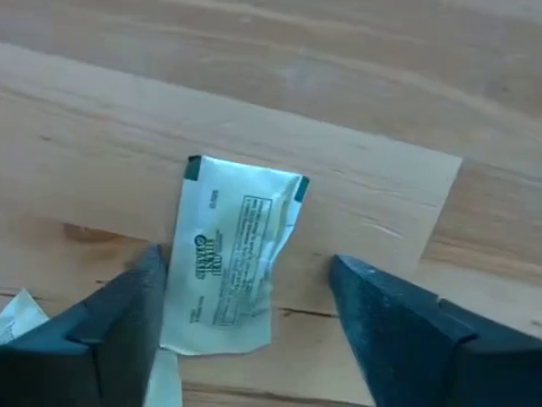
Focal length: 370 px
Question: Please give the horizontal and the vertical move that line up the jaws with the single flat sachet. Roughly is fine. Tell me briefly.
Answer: I'd say 1cm left and 1cm up.

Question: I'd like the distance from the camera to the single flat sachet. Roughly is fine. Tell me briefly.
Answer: I'd say 10cm.

